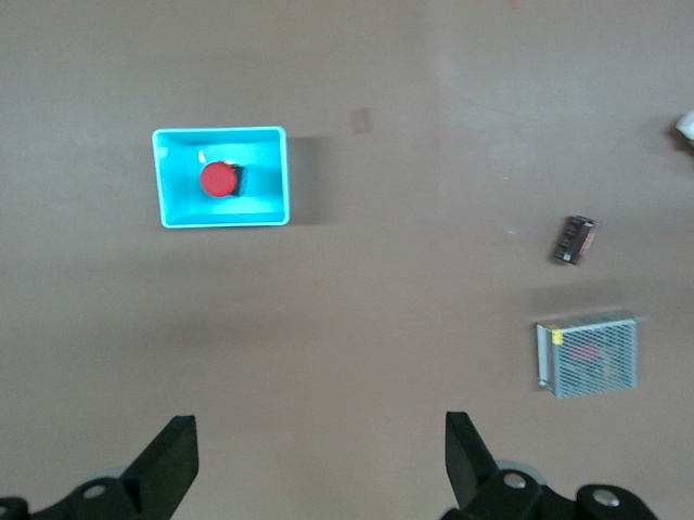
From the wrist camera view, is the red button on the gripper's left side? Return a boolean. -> True
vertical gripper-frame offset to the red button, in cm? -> 13.1 centimeters up.
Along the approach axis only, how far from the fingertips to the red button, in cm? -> Around 31.1 centimeters.
